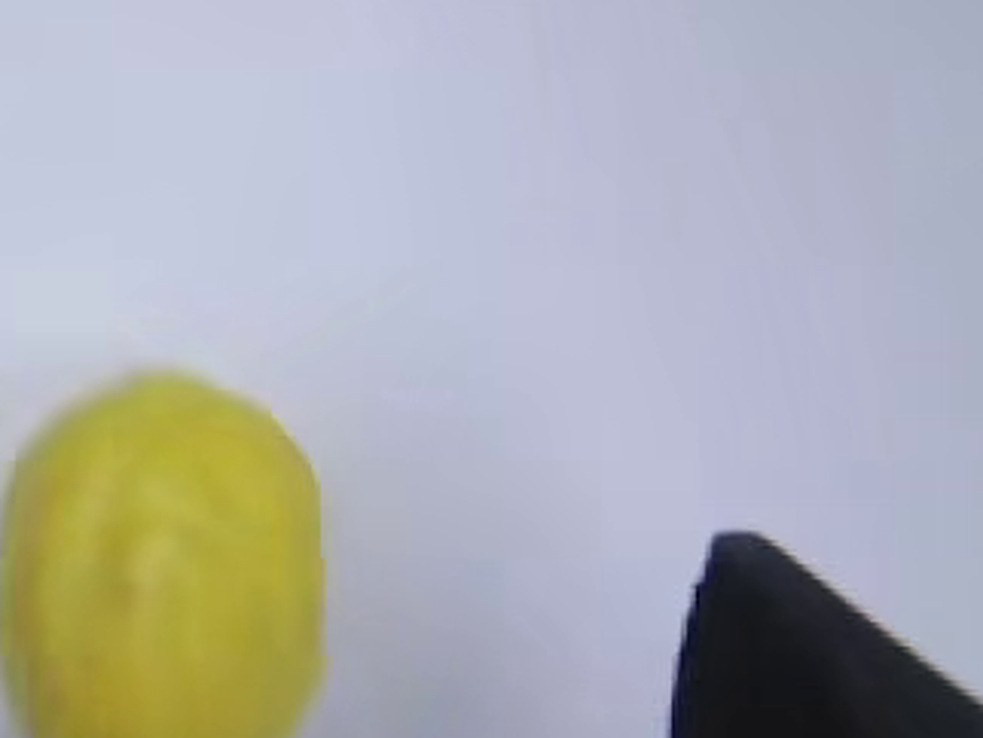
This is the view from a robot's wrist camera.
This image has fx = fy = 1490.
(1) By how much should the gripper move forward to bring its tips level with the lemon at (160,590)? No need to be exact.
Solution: Estimated 0.10m.
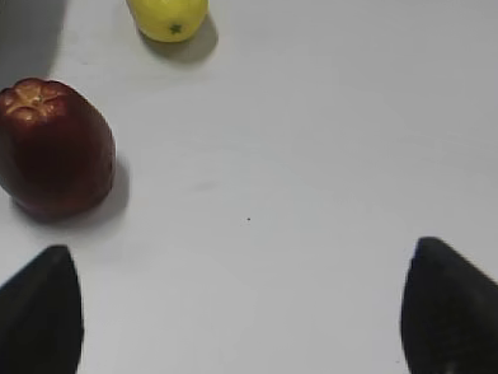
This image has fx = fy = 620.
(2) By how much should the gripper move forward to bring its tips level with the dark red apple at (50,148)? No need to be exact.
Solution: Estimated 0.22m.
